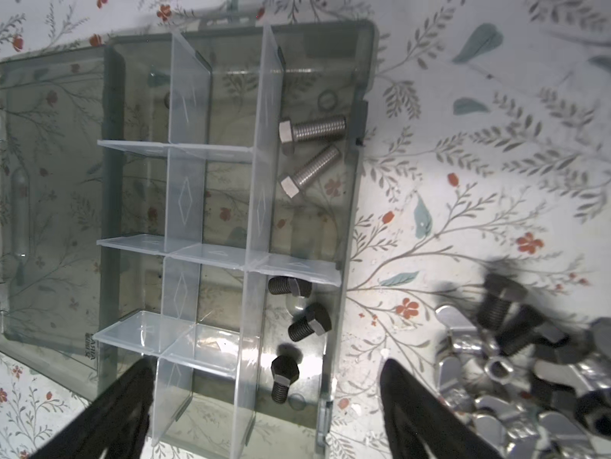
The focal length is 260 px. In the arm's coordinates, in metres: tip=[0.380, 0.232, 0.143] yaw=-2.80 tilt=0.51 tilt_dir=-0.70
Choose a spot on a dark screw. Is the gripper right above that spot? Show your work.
Dark screw: pixel (315, 322)
Where the gripper would land: (303, 292)
Offset right in the image ≈ 0.009 m
Offset up in the image ≈ -0.022 m
Image right, in the arm's axes = (cos(yaw), sin(yaw)) = (cos(-2.80), sin(-2.80)) = (-0.942, -0.335)
Image up, in the arm's axes = (-sin(yaw), cos(yaw)) = (0.335, -0.942)
Move = offset right * image right + offset up * image up = 0.009 * (-0.942, -0.335) + (-0.022) * (0.335, -0.942) = (-0.016, 0.018) m
Goal = tip + move = (0.380, 0.232) + (-0.016, 0.018) = (0.364, 0.250) m
Distance to move = sqrt((-0.016)^2 + 0.018^2) = 0.024 m
Lined up (within 0.02 m)? 0.024 >= 0.02, so no
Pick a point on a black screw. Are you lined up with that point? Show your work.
Black screw: pixel (282, 284)
Where the gripper would land: (303, 292)
Offset right in the image ≈ -0.019 m
Offset up in the image ≈ 0.001 m
Image right, in the arm's axes = (cos(yaw), sin(yaw)) = (cos(-2.80), sin(-2.80)) = (-0.942, -0.335)
Image up, in the arm's axes = (-sin(yaw), cos(yaw)) = (0.335, -0.942)
Move = offset right * image right + offset up * image up = -0.019 * (-0.942, -0.335) + 0.001 * (0.335, -0.942) = (0.018, 0.005) m
Goal = tip + move = (0.380, 0.232) + (0.018, 0.005) = (0.398, 0.237) m
Distance to move = sqrt(0.018^2 + 0.005^2) = 0.019 m
Lined up (within 0.02 m)? 0.019 < 0.02, so yes
